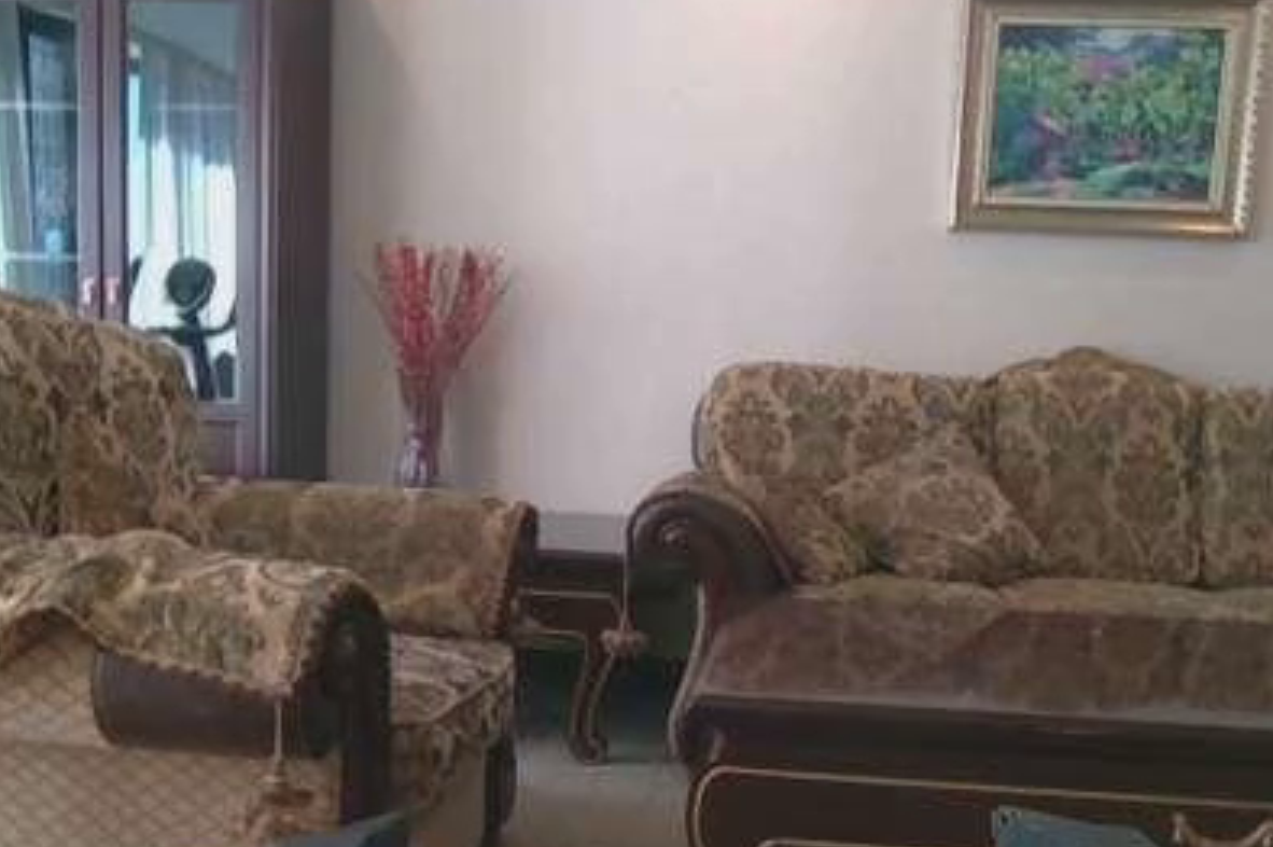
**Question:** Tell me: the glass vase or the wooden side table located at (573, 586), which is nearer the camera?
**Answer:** the wooden side table

